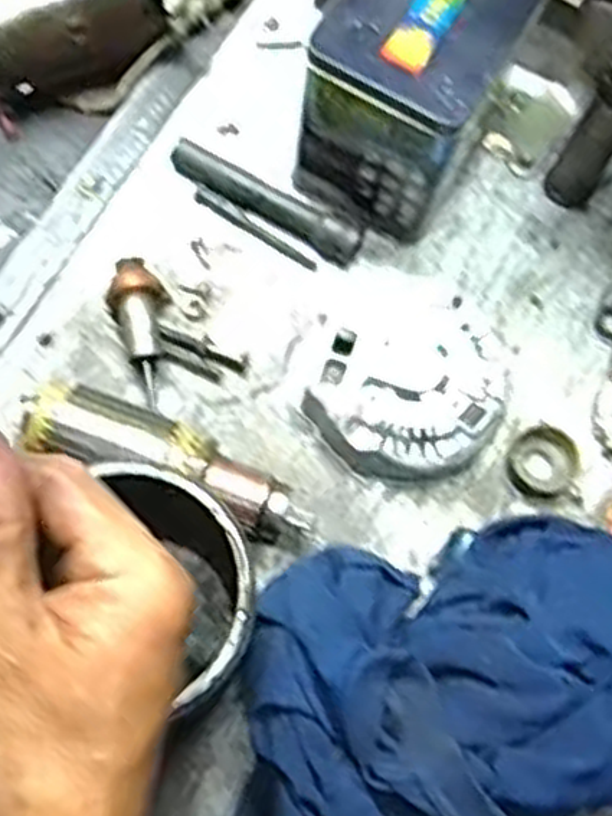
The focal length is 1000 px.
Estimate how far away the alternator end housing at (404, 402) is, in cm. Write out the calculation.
Edge pixels: (302, 393), (510, 393)
True size ≈ 11.7 cm
Size in pixels = 510 − 302 = 208 px
Distance = focal length × true size / size in pixels = 1000 × 11.7 / 208 = 56.2 cm
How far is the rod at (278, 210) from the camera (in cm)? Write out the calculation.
Edge pixels: (172, 149), (358, 252)
True size ≈ 12.7 cm
Size in pixels = √((358 − 172)² + (252 − 149)²) = 213 px
Distance = focal length × true size / size in pixels = 1000 × 12.7 / 213 = 59.6 cm
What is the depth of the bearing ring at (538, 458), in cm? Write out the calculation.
Edge pixels: (541, 423), (541, 501)
True size ≈ 4.4 cm
Size in pixels = 501 − 423 = 78 px
Distance = focal length × true size / size in pixels = 1000 × 4.4 / 78 = 56.4 cm
